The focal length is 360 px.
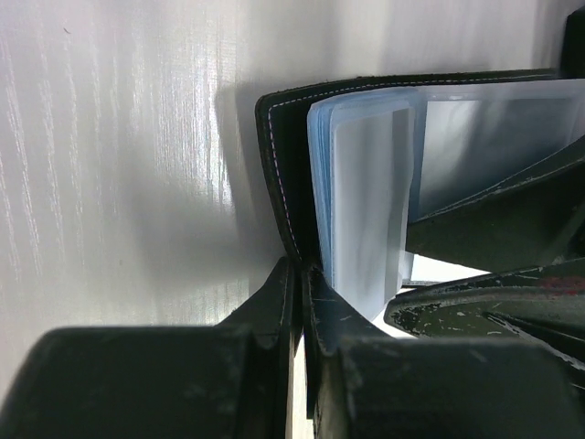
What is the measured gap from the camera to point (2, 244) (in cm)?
9.2

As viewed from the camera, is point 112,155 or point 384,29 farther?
point 384,29

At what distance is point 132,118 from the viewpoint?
9.8 centimetres

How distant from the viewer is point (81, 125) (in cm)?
9.3

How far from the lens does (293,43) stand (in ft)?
0.382

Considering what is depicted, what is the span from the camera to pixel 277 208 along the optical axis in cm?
12.1

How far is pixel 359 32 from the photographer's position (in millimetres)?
129

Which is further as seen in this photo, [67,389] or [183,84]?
[183,84]

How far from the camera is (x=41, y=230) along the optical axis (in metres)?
0.096

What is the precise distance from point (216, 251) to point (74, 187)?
4.9 centimetres

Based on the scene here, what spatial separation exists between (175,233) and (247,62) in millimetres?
59

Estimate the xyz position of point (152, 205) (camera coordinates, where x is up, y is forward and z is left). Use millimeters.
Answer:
(5, 110, 45)

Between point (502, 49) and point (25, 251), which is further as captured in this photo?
point (502, 49)

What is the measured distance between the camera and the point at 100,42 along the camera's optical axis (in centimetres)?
8.8

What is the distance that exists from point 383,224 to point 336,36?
7.1 centimetres

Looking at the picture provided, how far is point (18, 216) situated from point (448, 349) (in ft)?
0.347

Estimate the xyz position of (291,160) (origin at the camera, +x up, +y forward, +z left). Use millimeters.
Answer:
(20, 118, 2)
